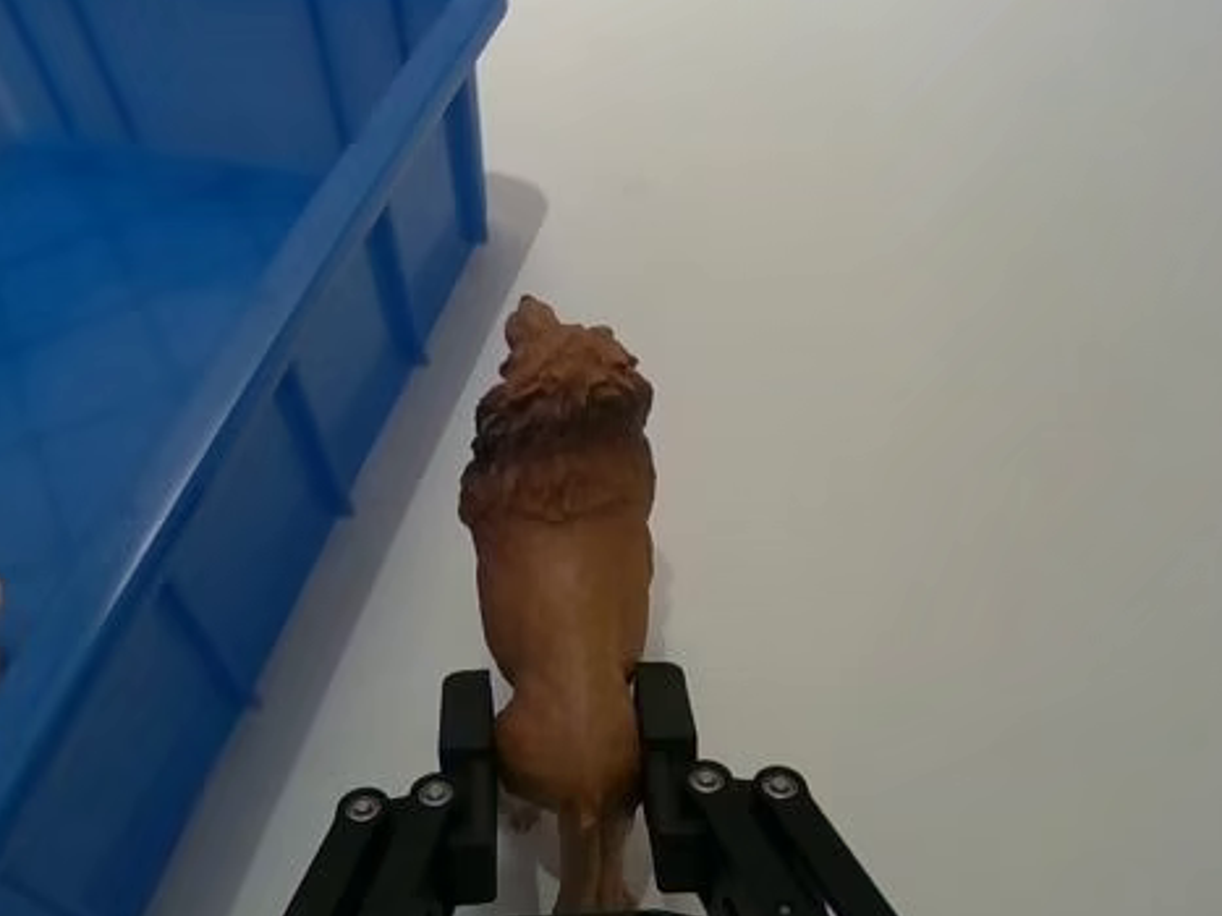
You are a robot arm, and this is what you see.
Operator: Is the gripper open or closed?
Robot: Closed on an object
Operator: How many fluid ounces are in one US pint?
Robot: There are 16 US fluid ounces in one US pint.
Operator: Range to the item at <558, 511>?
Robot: 6.7 inches
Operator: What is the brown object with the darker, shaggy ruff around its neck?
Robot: A toy lion
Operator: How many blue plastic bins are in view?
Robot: There is one blue plastic bin.
